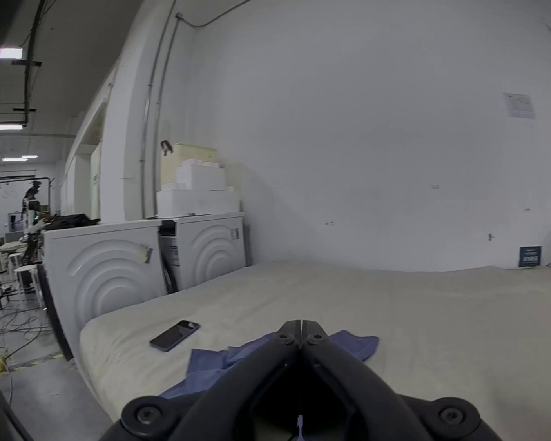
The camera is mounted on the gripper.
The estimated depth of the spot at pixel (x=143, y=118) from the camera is 167 cm.
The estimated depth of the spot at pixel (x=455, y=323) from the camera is 46 cm.
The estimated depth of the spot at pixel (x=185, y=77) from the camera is 201 cm.
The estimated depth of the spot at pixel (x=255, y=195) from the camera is 165 cm.
